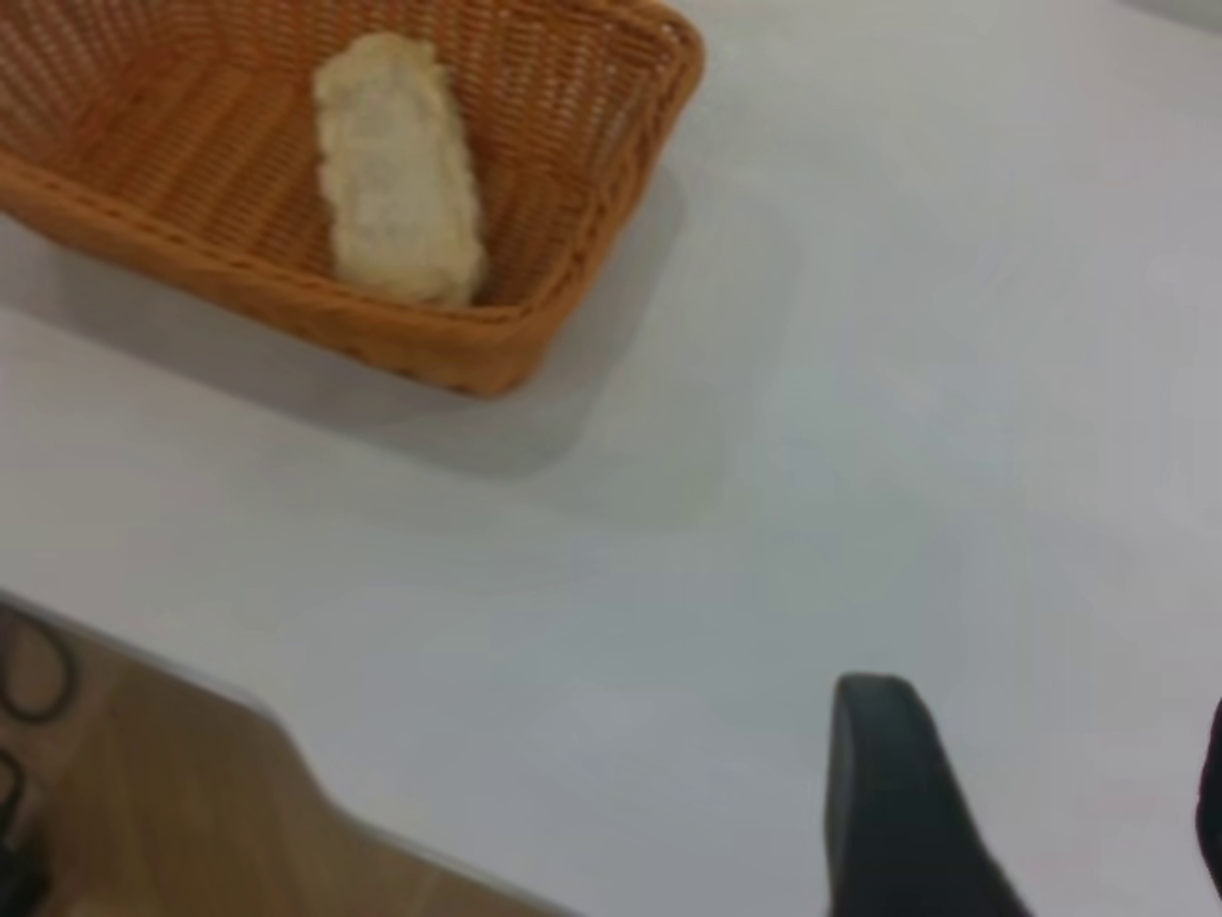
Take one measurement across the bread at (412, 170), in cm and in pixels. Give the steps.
Actual span ≈ 6.3 cm
Opposite edges: (319, 187), (470, 160)
Apparent span = √((470 − 319)² + (187 − 160)²) = 153 px
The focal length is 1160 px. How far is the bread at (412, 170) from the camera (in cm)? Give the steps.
Distance = focal length × actual span / apparent span = 1160 × 6.3 / 153 = 47.8 cm
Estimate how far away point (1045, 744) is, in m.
0.435
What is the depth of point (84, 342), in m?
0.489
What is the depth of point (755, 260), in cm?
54.3
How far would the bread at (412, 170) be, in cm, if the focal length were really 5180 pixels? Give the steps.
Distance = focal length × actual span / apparent span = 5180 × 6.3 / 153 = 213.3 cm
